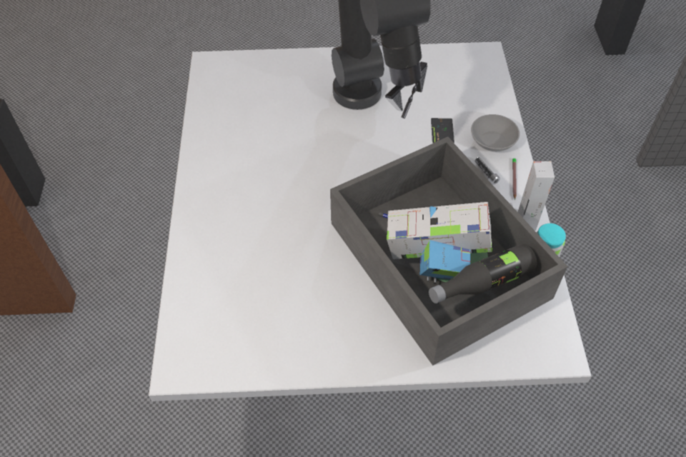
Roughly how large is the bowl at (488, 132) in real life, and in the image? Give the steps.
True size ~ 11.2 cm
Edges: (471, 132), (519, 132)
Apparent size = 519 - 471 = 48 px
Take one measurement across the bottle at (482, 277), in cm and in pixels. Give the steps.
True size ~ 5.9 cm
Edges: (476, 261), (488, 290)
Apparent size = sqrt((488 - 476)**2 + (290 - 261)**2) = 31 px
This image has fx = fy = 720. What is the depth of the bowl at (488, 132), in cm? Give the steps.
Distance = focal length * true size / apparent size = 720 * 11.2 / 48 = 168.0 cm
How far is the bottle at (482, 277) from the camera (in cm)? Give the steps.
Distance = focal length * true size / apparent size = 720 * 5.9 / 31 = 137.0 cm
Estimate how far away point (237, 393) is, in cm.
136.4
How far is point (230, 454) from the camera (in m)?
2.13
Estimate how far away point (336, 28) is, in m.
3.32
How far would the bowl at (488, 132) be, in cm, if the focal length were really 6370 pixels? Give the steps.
Distance = focal length * true size / apparent size = 6370 * 11.2 / 48 = 1486.3 cm
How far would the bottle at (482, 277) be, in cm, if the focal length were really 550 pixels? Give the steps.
Distance = focal length * true size / apparent size = 550 * 5.9 / 31 = 104.7 cm
